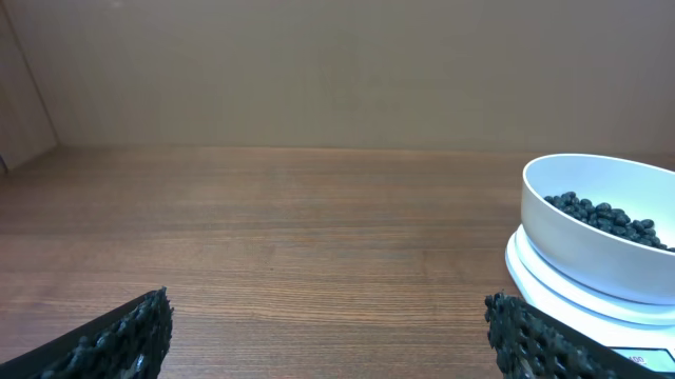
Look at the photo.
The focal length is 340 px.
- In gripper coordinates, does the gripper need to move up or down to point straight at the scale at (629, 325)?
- For pointing at the scale at (629, 325), the required vertical shift in the tool frame is down.
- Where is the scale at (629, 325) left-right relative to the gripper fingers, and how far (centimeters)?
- Maybe 22.5 centimeters to the right.
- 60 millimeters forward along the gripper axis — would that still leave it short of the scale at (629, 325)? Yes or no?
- yes
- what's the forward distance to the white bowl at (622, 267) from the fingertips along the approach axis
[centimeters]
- I'd say 12.0 centimeters.
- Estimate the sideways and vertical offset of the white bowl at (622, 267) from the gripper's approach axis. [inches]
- Go 7.9 inches to the right and 3.2 inches down.
